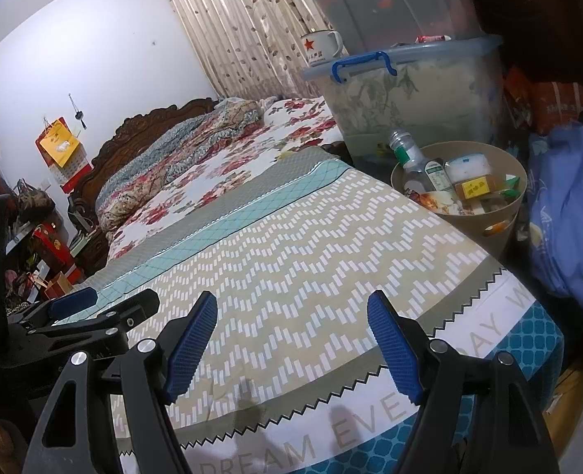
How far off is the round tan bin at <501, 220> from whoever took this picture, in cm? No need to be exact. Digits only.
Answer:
23
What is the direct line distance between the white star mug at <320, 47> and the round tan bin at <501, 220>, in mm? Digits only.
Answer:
544
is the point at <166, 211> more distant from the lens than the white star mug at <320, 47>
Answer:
yes
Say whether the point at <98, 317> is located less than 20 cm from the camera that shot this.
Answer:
yes
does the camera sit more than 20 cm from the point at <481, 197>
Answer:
yes
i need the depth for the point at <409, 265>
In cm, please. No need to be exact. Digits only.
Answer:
21
